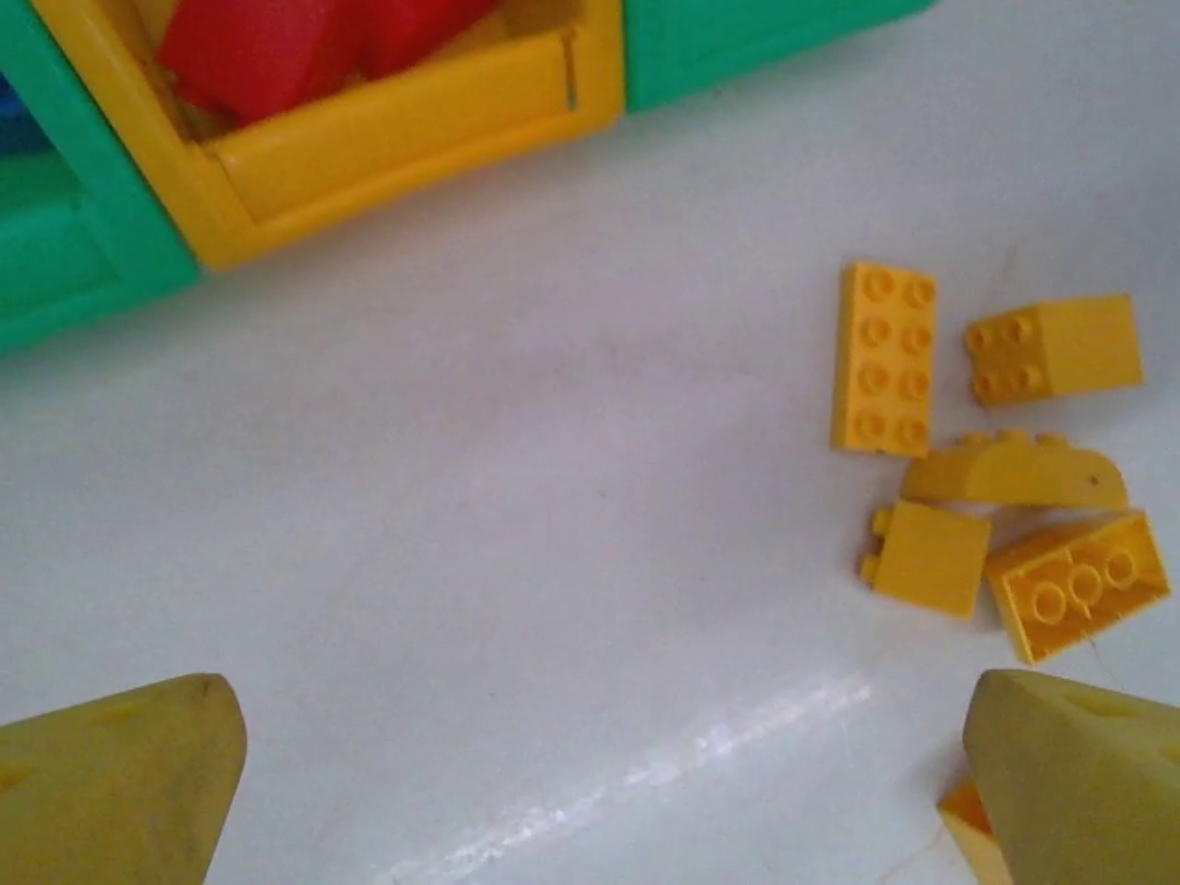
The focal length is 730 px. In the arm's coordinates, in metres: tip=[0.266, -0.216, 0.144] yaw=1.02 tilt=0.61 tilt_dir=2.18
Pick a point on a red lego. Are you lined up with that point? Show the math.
Red lego: pixel (251, 59)
Where the gripper would land if lowered vertically: (491, 602)
Offset right in the image ≈ -0.063 m
Offset up in the image ≈ 0.136 m
Image right, in the arm's axes = (cos(yaw), sin(yaw)) = (cos(1.02), sin(1.02)) = (0.523, 0.852)
Image up, in the arm's axes = (-sin(yaw), cos(yaw)) = (-0.852, 0.523)
Move = offset right × image right + offset up × image up = -0.063 × (0.523, 0.852) + 0.136 × (-0.852, 0.523) = (-0.149, 0.017) m
Target = tip + move = (0.266, -0.216) + (-0.149, 0.017) = (0.117, -0.199) m
Length of the move = √((-0.149)² + 0.017²) = 0.150 m
Lined up (within 0.02 m)? 0.150 ≥ 0.02, so no
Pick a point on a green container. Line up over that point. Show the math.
Green container: pixel (93, 247)
Where the gripper would land if lowered vertically: (491, 602)
Offset right in the image ≈ -0.094 m
Offset up in the image ≈ 0.086 m
Image right, in the arm's axes = (cos(yaw), sin(yaw)) = (cos(1.02), sin(1.02)) = (0.523, 0.852)
Image up, in the arm's axes = (-sin(yaw), cos(yaw)) = (-0.852, 0.523)
Move = offset right × image right + offset up × image up = -0.094 × (0.523, 0.852) + 0.086 × (-0.852, 0.523) = (-0.122, -0.035) m
Target = tip + move = (0.266, -0.216) + (-0.122, -0.035) = (0.144, -0.251) m
Length of the move = √((-0.122)² + (-0.035)²) = 0.127 m
Already lined up (within 0.02 m)? 0.127 ≥ 0.02, so no
